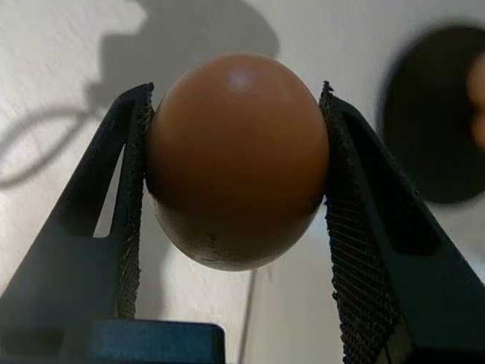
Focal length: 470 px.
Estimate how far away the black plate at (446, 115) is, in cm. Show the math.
True size ≈ 17.9 cm
Endpoints: (437, 29), (456, 202)
Apparent size = sqrt((456 - 437)^2 + (202 - 29)^2) = 174 px
Depth = focal length * true size / apparent size = 470 * 17.9 / 174 = 48.4 cm
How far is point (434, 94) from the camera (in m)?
0.46
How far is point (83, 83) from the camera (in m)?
0.38
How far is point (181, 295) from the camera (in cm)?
43.0
